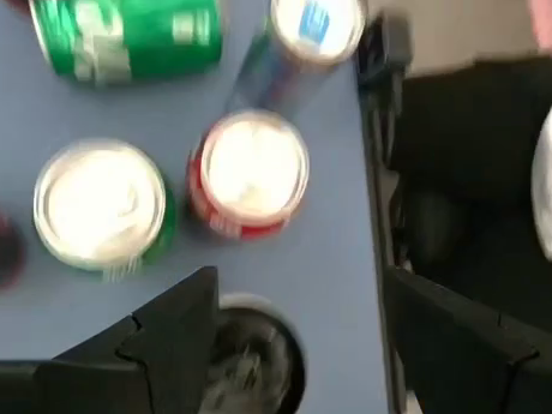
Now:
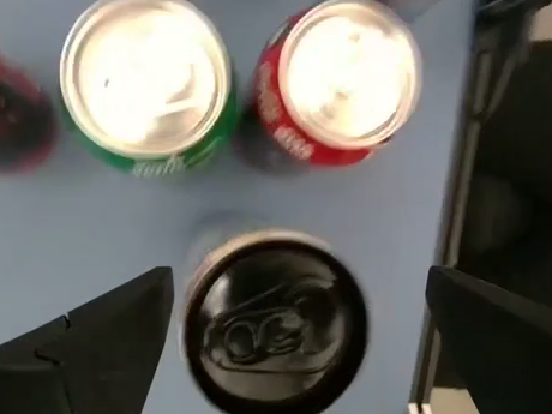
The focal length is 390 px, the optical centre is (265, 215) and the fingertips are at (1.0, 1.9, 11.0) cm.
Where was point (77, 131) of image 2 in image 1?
[49, 255]
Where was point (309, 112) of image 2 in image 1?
[231, 203]
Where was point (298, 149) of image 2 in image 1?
[230, 232]
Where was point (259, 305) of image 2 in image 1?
[220, 359]
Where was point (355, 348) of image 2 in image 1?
[300, 375]
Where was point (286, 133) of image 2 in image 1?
[217, 222]
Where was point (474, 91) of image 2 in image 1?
[374, 137]
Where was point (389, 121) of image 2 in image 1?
[294, 193]
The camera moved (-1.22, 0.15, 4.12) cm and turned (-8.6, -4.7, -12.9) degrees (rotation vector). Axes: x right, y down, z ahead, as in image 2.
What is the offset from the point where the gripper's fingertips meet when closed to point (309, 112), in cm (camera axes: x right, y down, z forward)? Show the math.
Same point in image 1: (231, 203)
Lens distortion: small
Without the rotation = (231, 203) rotated by (8.6, 4.7, 12.9) degrees = (273, 140)
Parallax in x = 273 − 309 = -36 px
Pixels from centre = 273 − 265 = 8 px
Depth = (focal length × move right − pixels from centre × move ahead) / parallax = (390 × (-1.22) − 8 × 4.12) / (-36) = (-475.8 − 32.96) / (-36) = -508.76 / (-36) = 14.1 cm
Right of the camera = (x − centre x) × depth / focal length = (309 − 265) × 14.1 / 390 = 1.6 cm
Down from the camera = (y − centre y) × depth / focal length = (112 − 215) × 14.1 / 390 = -3.7 cm
Offset = (right, down, depth) − fingertips = (1.6, -3.7, 14.1) − (1.0, 1.9, 11.0) = (0.6, -5.6, 3.1) cm
Would closing now pinch that exact spot? no
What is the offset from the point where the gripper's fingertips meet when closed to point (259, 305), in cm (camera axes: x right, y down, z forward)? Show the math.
Same point in image 1: (220, 359)
Lens distortion: small
Without the rotation = (220, 359) rotated by (8.6, 4.7, 12.9) degrees = (230, 286)
Parallax in x = 230 − 259 = -29 px
Pixels from centre = 230 − 265 = -35 px
Depth = (focal length × move right − pixels from centre × move ahead) / parallax = (390 × (-1.22) − (-35) × 4.12) / (-29) = (-475.8 − (-144.2)) / (-29) = -331.6 / (-29) = 11.4 cm
Right of the camera = (x − centre x) × depth / focal length = (259 − 265) × 11.4 / 390 = -0.2 cm
Down from the camera = (y − centre y) × depth / focal length = (305 − 215) × 11.4 / 390 = 2.6 cm
Offset = (right, down, depth) − fingertips = (-0.2, 2.6, 11.4) − (1.0, 1.9, 11.0) = (-1.2, 0.7, 0.4) cm
Would closing now pinch that exact spot? yes
